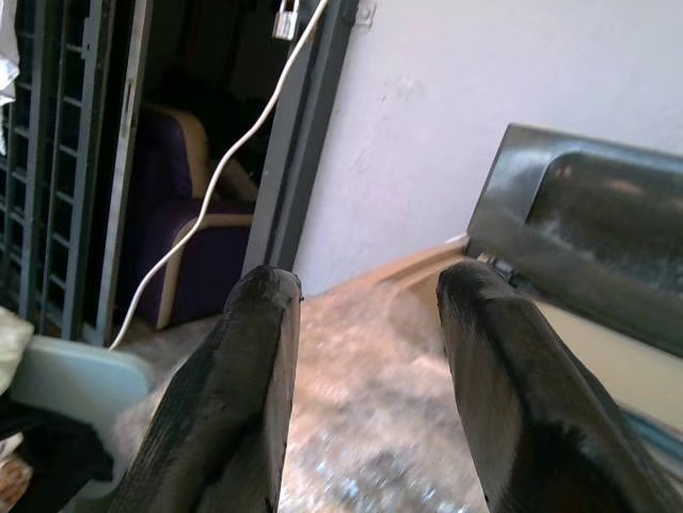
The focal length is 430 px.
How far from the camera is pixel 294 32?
71.8 cm

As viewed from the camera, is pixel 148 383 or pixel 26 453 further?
pixel 148 383

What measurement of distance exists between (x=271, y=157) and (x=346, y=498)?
0.701 metres

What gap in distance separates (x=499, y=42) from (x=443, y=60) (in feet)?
0.283

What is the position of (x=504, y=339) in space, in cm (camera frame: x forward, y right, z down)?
(6.6, 2.5, 1.3)

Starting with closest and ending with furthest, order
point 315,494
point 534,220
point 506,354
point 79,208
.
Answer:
point 506,354 < point 315,494 < point 534,220 < point 79,208

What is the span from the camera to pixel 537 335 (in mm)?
66

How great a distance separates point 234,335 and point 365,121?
0.742 meters

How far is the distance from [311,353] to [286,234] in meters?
0.644

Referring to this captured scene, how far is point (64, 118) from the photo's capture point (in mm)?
1260

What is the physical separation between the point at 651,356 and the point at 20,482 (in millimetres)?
602

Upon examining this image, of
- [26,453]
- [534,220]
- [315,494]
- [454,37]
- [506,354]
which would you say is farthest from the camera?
[454,37]

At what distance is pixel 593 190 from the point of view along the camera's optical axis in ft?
1.518

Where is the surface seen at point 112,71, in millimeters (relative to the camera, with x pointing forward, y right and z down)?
(1265, -666, -534)

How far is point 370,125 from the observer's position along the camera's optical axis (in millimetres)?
759

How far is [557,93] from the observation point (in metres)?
0.568

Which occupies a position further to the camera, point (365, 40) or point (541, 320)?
point (365, 40)

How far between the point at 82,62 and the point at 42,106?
17.6 centimetres

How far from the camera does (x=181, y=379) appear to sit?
61 mm

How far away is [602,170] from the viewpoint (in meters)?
0.459

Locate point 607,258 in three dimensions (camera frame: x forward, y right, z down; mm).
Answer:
(455, 286, 6)

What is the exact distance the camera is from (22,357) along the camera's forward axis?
49.7 centimetres
